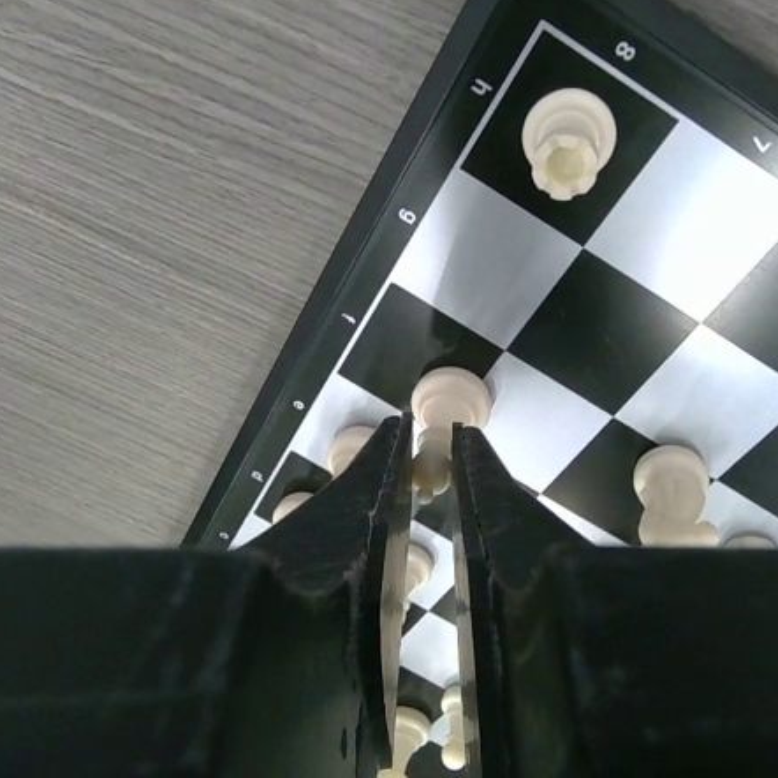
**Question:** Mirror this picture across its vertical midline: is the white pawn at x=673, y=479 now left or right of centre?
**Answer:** left

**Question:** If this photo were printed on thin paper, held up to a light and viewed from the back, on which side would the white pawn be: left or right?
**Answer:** left

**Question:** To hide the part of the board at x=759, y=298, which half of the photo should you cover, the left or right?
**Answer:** right

